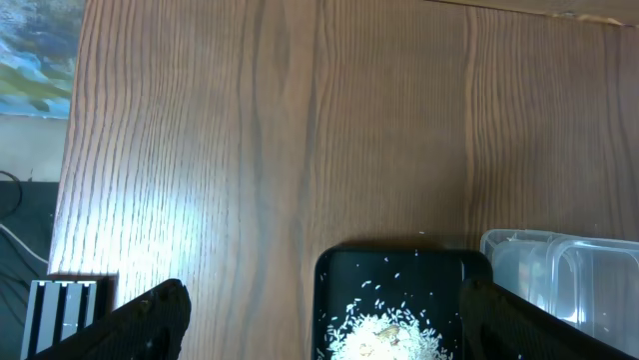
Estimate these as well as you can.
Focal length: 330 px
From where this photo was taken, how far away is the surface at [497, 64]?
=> 41.2 cm
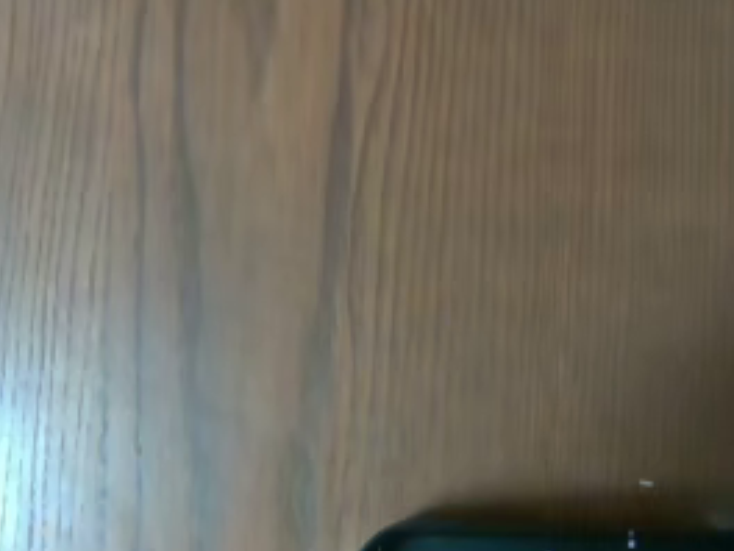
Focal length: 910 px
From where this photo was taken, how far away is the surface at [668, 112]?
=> 40.1 cm
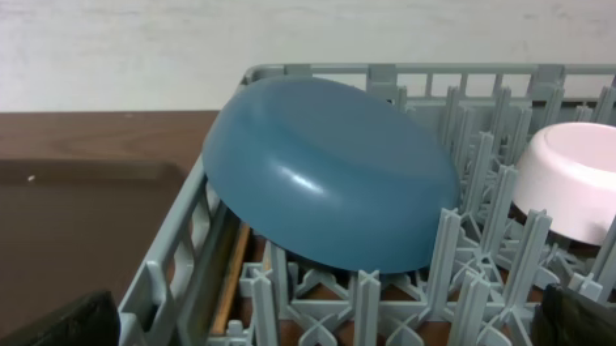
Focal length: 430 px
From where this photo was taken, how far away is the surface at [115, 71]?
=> 61.7 cm
